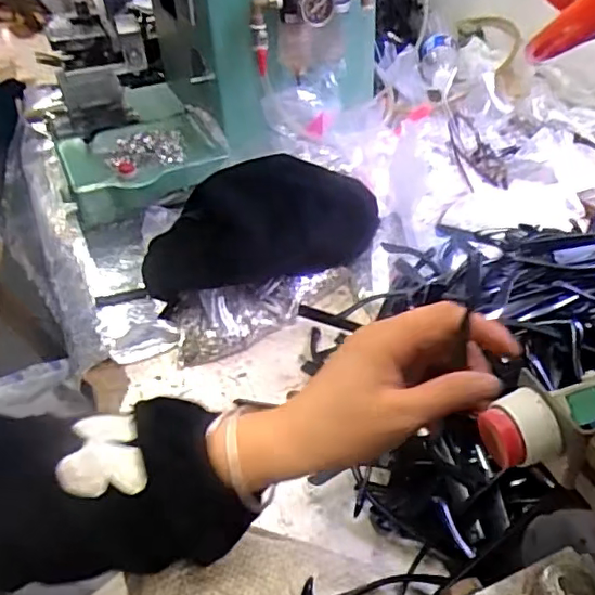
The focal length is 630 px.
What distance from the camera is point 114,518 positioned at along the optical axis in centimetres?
36.8

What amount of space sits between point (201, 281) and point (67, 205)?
1.097 feet

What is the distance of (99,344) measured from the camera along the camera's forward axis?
663 mm

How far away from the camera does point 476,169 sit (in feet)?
2.908

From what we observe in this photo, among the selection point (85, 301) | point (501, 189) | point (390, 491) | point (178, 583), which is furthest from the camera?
point (501, 189)

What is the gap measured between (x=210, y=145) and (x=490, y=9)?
934 millimetres

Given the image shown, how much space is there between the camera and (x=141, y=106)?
1.042 metres

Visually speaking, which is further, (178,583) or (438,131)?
(438,131)

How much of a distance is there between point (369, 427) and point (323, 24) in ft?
1.936

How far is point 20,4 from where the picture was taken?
1.531m

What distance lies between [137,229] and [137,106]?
0.291 meters

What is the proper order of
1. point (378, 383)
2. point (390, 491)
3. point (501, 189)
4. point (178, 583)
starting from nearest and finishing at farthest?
point (378, 383), point (178, 583), point (390, 491), point (501, 189)

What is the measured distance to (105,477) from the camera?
0.375m

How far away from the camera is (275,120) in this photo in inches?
34.15

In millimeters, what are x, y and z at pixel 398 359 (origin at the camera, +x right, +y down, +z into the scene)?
(58, 36, 363)

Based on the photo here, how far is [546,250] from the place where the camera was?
55.4cm

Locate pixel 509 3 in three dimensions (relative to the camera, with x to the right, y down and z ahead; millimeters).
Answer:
(495, -684, 1453)

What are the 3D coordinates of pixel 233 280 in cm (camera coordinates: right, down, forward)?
(-6.7, -1.8, 65.8)

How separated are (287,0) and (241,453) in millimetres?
611

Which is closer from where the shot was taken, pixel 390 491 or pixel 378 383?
pixel 378 383

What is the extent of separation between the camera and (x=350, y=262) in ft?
2.422

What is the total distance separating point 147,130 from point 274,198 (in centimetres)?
31.8

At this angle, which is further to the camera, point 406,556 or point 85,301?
point 85,301
